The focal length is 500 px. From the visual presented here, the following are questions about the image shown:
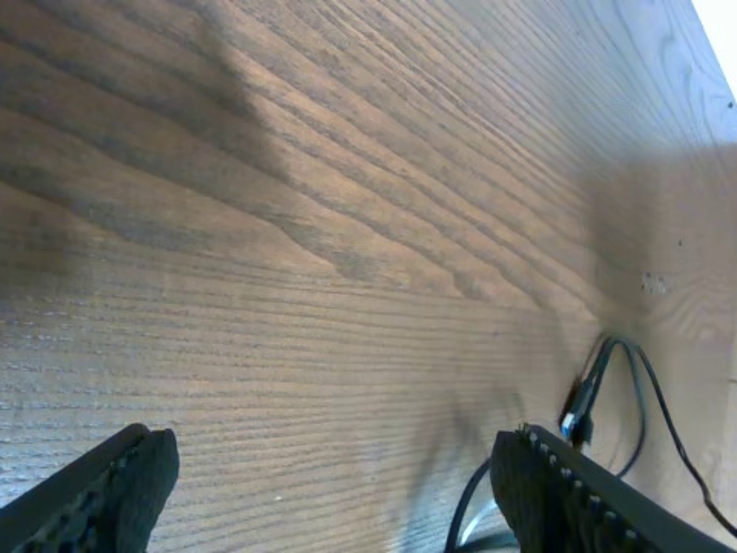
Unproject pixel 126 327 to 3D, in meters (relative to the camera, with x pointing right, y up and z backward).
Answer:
(-0.068, -0.014, -0.136)

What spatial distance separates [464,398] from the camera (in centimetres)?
26.8

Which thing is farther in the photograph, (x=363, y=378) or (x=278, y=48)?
(x=363, y=378)

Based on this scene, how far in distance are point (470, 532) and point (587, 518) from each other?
23.9 cm

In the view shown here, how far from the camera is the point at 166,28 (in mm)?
139

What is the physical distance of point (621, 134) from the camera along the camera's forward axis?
1.363 feet

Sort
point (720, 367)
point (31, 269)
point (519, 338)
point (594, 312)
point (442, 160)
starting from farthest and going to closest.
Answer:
point (720, 367), point (594, 312), point (519, 338), point (442, 160), point (31, 269)

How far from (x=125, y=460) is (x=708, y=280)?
0.798 meters

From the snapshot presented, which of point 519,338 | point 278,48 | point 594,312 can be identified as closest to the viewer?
point 278,48

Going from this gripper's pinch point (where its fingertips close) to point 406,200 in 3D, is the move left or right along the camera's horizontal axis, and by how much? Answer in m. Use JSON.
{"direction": "right", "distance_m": 0.023}

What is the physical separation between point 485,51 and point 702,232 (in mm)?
535

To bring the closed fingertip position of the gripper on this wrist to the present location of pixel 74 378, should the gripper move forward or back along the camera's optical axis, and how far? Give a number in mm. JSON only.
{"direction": "forward", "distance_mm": 32}

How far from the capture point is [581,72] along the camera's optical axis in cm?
35.0

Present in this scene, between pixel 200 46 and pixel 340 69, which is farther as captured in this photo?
pixel 340 69

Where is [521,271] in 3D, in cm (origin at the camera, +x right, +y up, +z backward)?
(9.1, 0.3, -30.5)

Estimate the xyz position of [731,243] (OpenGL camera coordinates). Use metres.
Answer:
(0.563, 0.051, -0.804)

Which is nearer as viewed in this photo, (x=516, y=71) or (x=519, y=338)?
(x=516, y=71)

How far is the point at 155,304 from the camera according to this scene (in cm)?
14.2

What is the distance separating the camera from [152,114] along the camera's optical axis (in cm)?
13.7

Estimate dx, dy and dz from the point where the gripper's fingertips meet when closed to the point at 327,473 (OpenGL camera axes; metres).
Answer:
(-0.010, -0.045, -0.102)

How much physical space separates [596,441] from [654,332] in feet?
0.549

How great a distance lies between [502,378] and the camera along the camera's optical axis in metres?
0.296

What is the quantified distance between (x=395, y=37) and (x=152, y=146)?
12.0 centimetres

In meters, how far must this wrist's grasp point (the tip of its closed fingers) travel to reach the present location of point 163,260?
0.081

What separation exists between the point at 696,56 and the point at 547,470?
0.659 meters

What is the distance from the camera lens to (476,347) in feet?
0.897

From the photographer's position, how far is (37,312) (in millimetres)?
119
